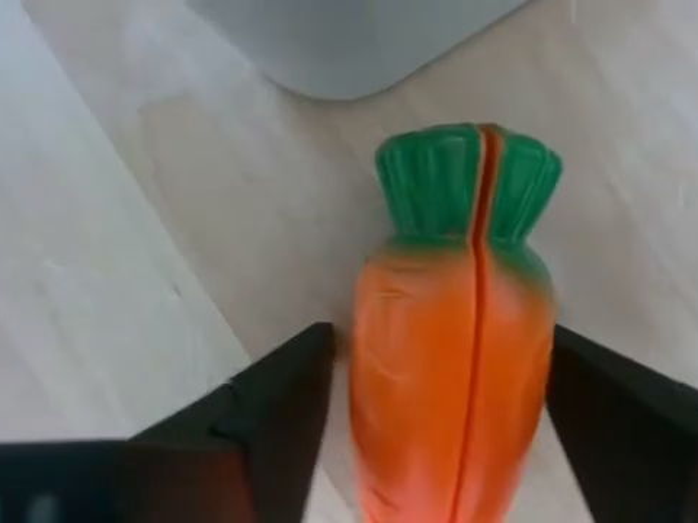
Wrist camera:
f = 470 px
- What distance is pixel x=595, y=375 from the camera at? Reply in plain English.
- Depth: 0.077 m.
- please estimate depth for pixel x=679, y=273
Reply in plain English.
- Roughly 0.102 m.
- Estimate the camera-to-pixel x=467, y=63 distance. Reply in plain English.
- Depth: 0.108 m.
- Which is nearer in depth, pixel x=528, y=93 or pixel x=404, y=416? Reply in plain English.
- Closer: pixel x=404, y=416
